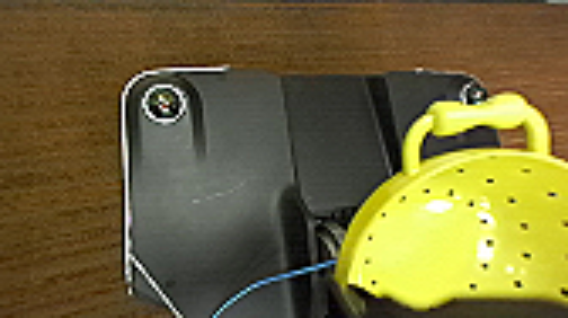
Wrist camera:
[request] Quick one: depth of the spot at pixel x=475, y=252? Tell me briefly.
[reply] It's about 15.0 cm away.
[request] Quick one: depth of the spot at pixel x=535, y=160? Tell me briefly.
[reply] It's about 11.8 cm away.
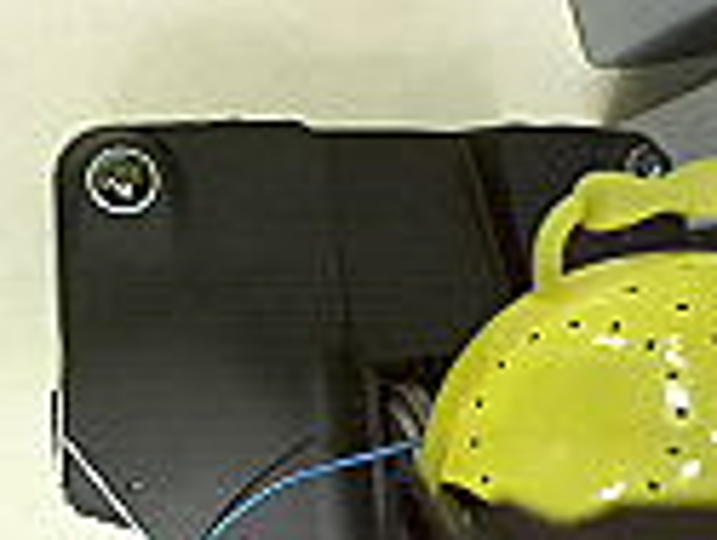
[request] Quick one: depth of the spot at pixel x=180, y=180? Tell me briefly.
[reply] It's about 42.6 cm away.
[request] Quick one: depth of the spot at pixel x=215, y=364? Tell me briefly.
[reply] It's about 40.6 cm away.
